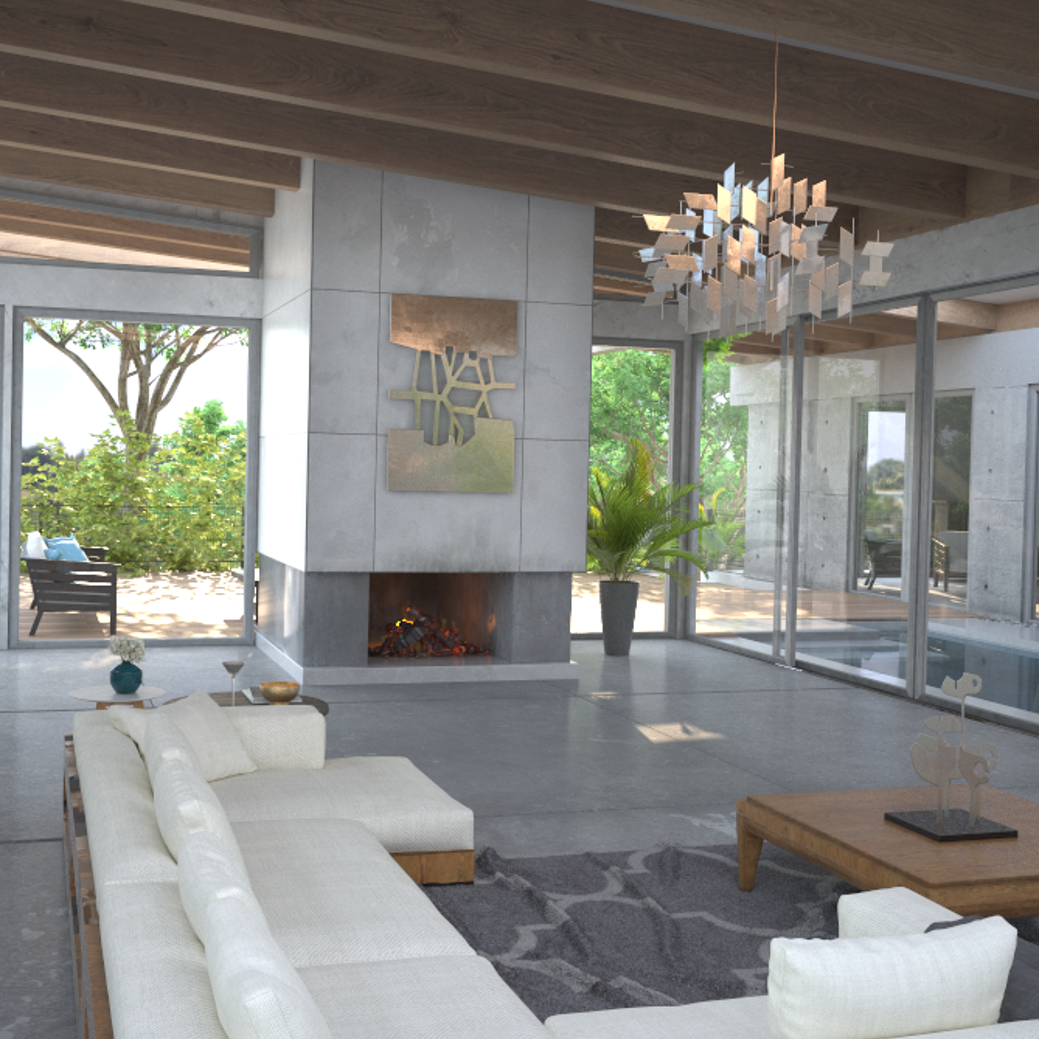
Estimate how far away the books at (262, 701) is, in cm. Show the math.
Endpoints: (239, 693), (301, 701)
True size ~ 28.5 cm
Size in pixels = sqrt((301 - 239)**2 + (701 - 693)**2) = 63 px
Focal length ~ 1380 px
Distance = focal length * true size / size in pixels = 1380 * 28.5 / 63 = 624.3 cm
